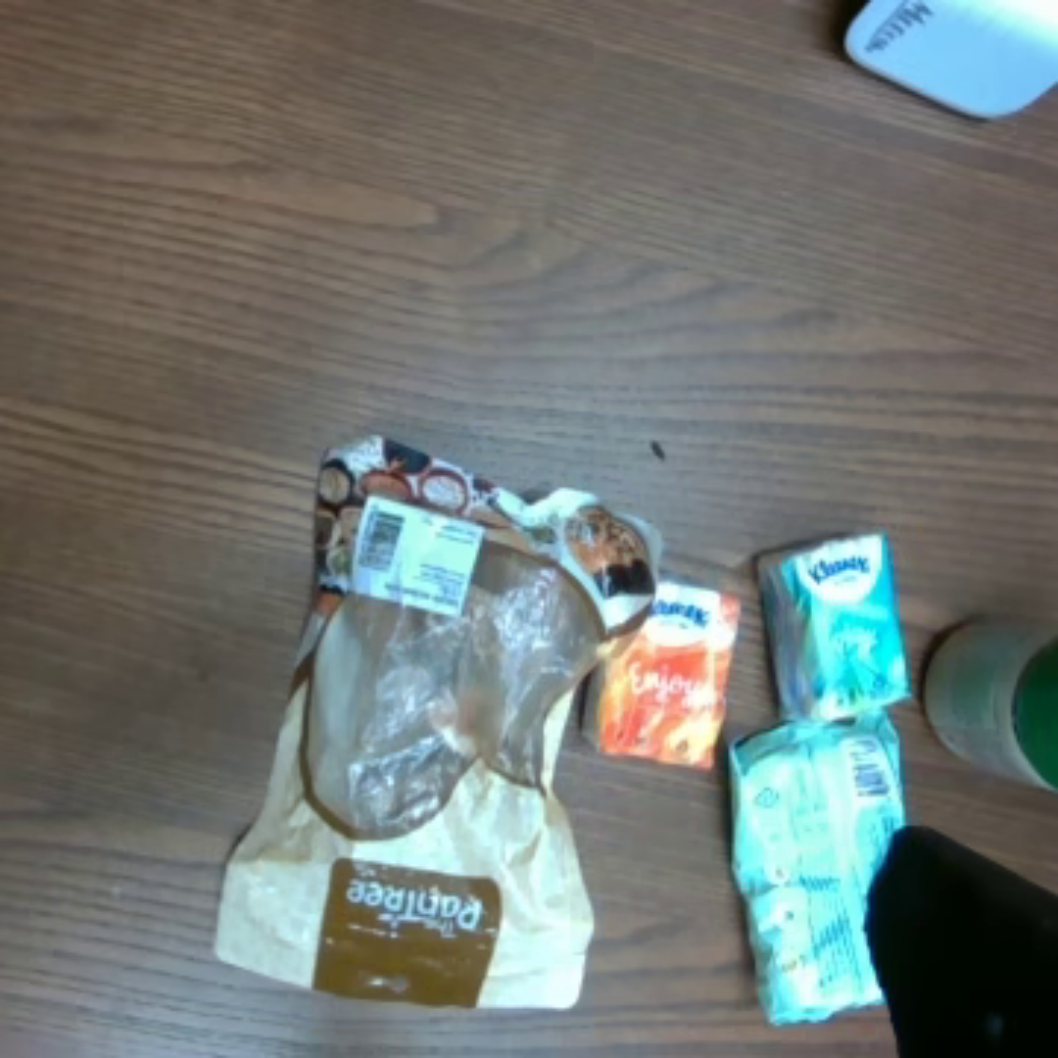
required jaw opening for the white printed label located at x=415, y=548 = 48 millimetres
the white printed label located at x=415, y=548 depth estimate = 378 millimetres
